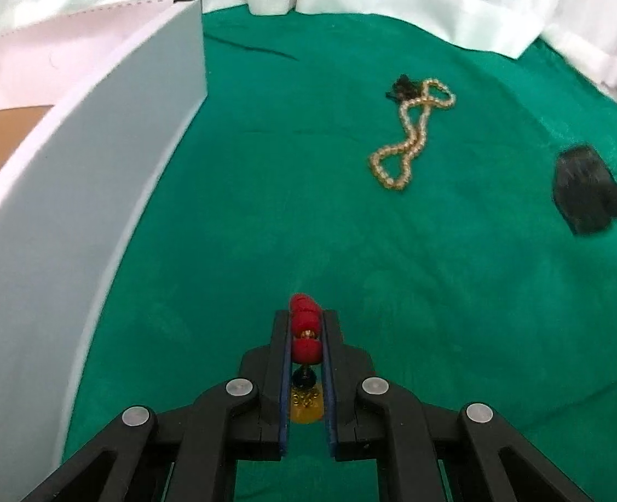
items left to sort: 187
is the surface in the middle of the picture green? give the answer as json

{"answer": "yes"}

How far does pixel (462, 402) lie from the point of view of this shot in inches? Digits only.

6.1

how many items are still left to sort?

187 items

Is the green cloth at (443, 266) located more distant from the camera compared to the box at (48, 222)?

yes

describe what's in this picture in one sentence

a black gripper holds a piece with red beads over a green cloth, with a string of gold-beige beads and a black item lying farther back and an open pale box on the left.

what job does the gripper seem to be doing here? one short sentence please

it seems to be picking up or moving beaded jewelry, maybe to put it in the box.

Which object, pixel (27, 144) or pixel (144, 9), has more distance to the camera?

pixel (144, 9)

